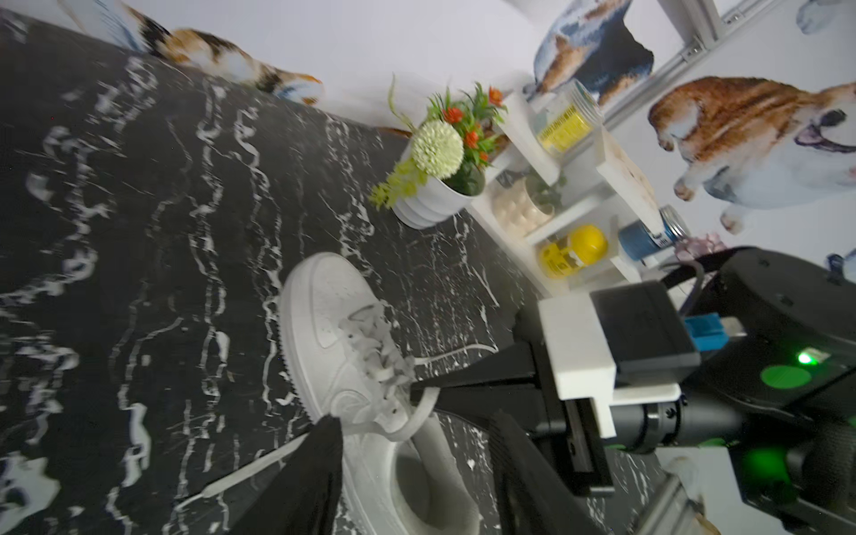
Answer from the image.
### How far forward must the end effector still travel before its fingertips come level with the shoe at column 352, row 374?
13.6 cm

### How far apart sideways are the gripper tips and the shoe at column 352, row 374, and in what direction?
6.0 cm left

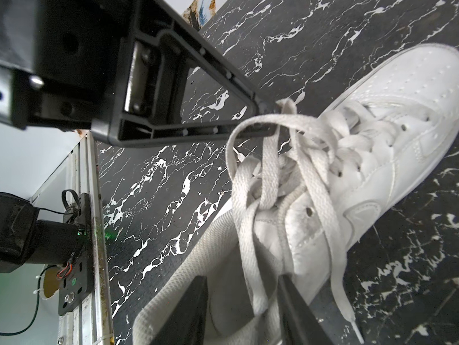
### How far forward must the end effector still travel before its fingertips come level with the shoe at column 310, row 197?
1.7 cm

### How far apart sideways are the gripper tips and the shoe at column 310, row 197, and in what direction?
3.3 cm right

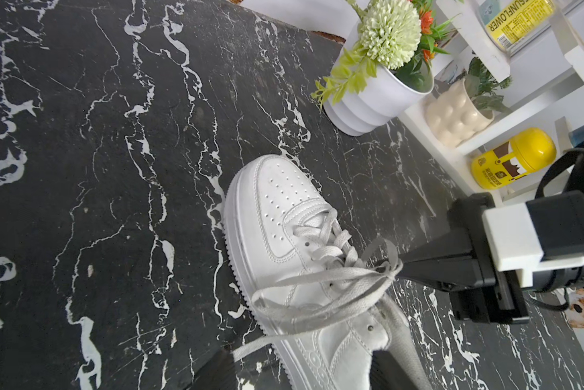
### How far forward must the end effector still travel before its fingertips come level with the sneaker at column 320, row 306?
9.2 cm

### How far apart sideways are the gripper tips and the sneaker at column 320, row 306, and in what direction?
1.2 cm right

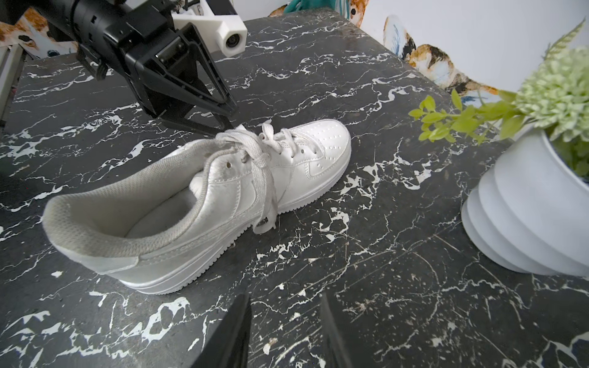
### How far forward must the end effector still travel before its fingertips come level with the white flower pot at column 526, row 206?
8.6 cm

### How far apart sideways are the gripper tips and the shoe at column 148, row 229, and in what direction?
12.4 cm left

